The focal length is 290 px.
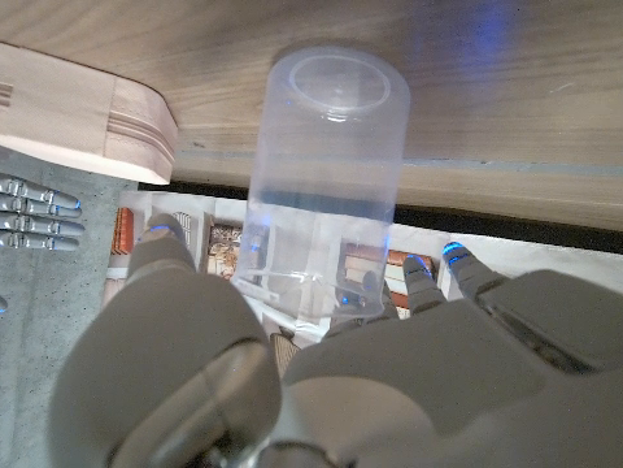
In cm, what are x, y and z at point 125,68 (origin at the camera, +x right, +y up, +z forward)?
(-10.8, 8.8, 16.6)

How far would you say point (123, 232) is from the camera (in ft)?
2.290

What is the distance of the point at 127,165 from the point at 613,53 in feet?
0.786

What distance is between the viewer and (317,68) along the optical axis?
123mm

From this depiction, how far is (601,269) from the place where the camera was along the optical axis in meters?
0.356

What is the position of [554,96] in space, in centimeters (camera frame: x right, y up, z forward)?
(10.1, 5.2, 12.7)

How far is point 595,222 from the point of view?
13.69 inches

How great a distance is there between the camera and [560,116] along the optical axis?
140 millimetres

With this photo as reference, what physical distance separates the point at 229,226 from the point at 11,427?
76.7 centimetres

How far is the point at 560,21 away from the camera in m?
0.091

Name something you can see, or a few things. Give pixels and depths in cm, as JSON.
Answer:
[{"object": "measuring cup", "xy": [326, 155], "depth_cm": 12.3}, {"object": "jewelry box", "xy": [78, 113], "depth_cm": 17.0}]

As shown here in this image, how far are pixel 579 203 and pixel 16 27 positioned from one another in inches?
16.77

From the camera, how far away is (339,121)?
0.406 ft

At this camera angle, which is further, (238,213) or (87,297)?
(87,297)

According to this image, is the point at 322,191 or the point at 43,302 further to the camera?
the point at 43,302

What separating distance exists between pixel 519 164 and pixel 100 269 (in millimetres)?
1014

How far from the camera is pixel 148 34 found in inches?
5.16

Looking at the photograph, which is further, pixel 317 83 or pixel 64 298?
pixel 64 298
